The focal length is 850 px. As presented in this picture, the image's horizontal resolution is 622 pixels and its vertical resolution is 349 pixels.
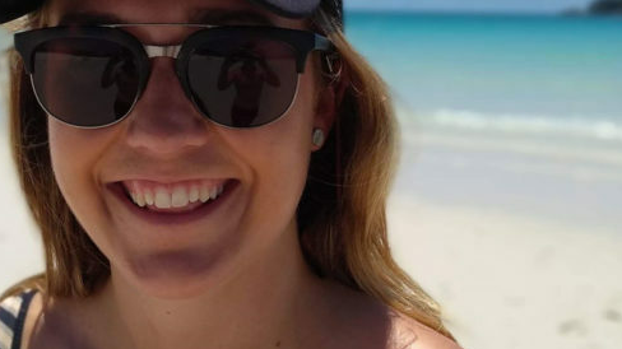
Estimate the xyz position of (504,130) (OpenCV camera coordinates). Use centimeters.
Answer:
(294, -68, 1299)

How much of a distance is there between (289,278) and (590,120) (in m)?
13.4

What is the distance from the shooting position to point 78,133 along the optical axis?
157 centimetres

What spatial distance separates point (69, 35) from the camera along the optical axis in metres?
1.51

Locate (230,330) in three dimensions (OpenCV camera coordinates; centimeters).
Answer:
(-16, 30, 167)

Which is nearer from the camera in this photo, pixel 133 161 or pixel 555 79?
pixel 133 161

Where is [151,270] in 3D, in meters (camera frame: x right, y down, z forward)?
(-0.29, 0.17, 1.54)

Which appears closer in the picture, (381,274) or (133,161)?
(133,161)

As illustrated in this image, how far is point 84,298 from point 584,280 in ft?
15.3

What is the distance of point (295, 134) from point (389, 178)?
1.35 feet

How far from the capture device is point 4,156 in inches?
382

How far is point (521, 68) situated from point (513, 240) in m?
20.4

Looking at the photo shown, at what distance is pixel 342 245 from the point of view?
6.13 ft

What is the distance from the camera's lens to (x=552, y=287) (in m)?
5.83

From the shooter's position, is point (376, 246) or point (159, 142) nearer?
point (159, 142)

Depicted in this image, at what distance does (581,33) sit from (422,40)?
17684 millimetres

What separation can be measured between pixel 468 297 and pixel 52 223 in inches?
161

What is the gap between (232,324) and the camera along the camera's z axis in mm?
1662

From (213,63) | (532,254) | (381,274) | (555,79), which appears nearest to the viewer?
(213,63)

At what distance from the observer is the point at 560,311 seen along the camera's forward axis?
17.9ft

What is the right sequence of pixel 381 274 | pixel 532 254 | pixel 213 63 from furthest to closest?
pixel 532 254 → pixel 381 274 → pixel 213 63

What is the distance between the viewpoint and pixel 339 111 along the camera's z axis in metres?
1.84

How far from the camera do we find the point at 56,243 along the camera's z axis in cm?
196
